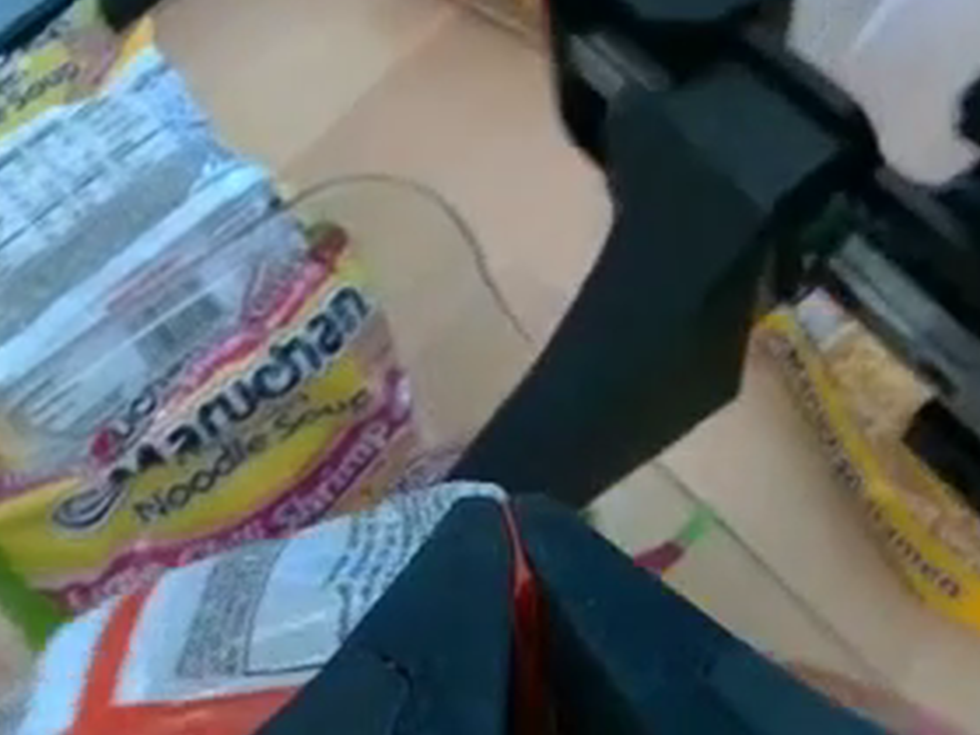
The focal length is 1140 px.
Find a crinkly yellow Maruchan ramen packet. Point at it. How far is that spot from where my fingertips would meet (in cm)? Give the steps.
Where the fingertips would meet: at (497, 539), depth ≈ 11.0 cm
Crinkly yellow Maruchan ramen packet: at (260, 439), depth ≈ 29.3 cm
Forward = object depth - fingertip depth = 29.3 - 11.0 = 18.3 cm
Right of the fingertips ≈ -4.4 cm
Down from the fingertips ≈ 0.6 cm
Distance = √(forward² + right² + down²) = √(18.3² + (-4.4)² + 0.6²) = 18.8 cm
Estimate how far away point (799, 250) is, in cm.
16.3
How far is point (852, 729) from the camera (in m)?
0.06
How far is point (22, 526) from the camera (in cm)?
27.7
